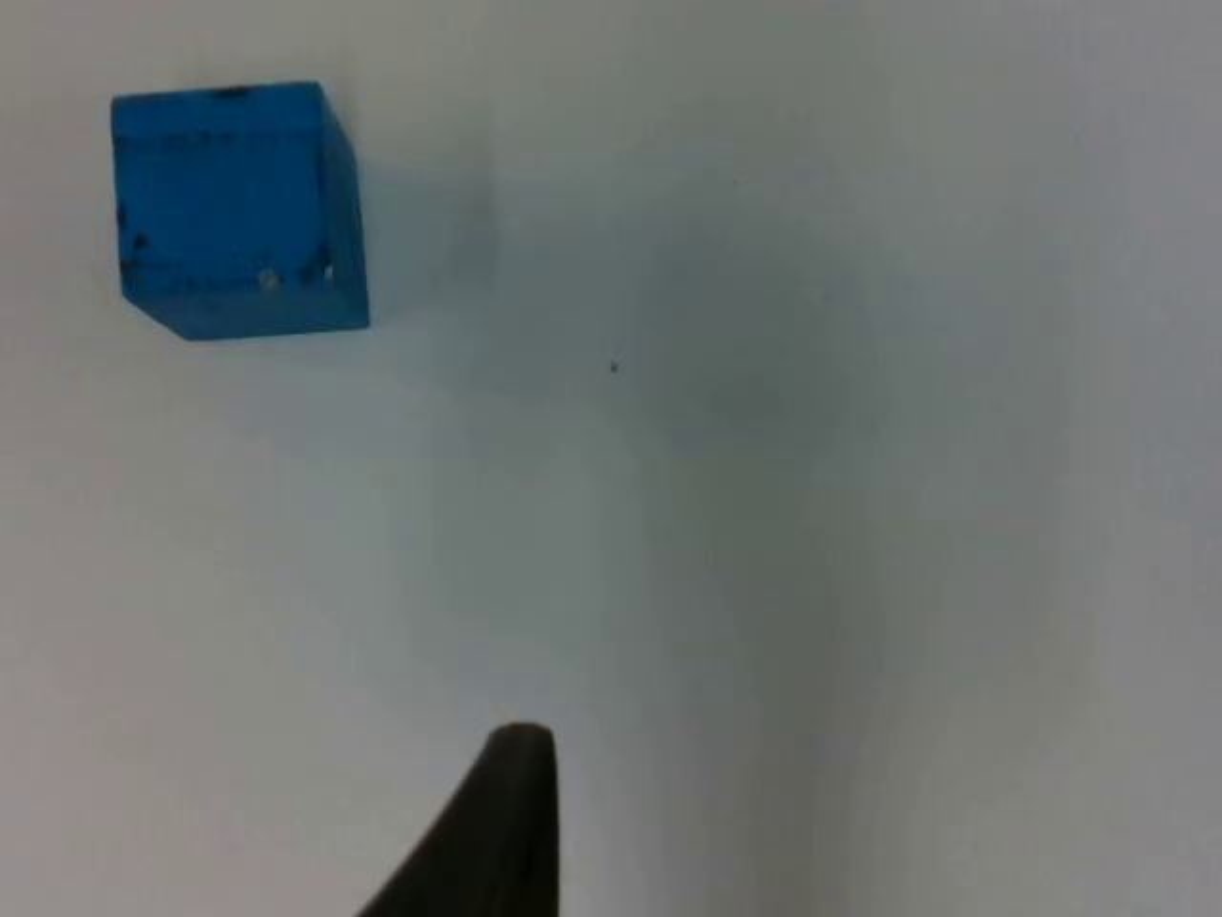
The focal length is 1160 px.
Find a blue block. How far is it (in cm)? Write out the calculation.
Location: (231, 207)
Endpoints: (229, 89), (247, 336)
Apparent size = √((247 − 229)² + (336 − 89)²) = 248 px
Actual size ≈ 6.5 cm
Distance = focal length × actual size ÷ apparent size = 1160 × 6.5 ÷ 248 = 30.4 cm
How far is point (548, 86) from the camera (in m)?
0.34
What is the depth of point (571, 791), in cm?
31.8
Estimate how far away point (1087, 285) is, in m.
0.34
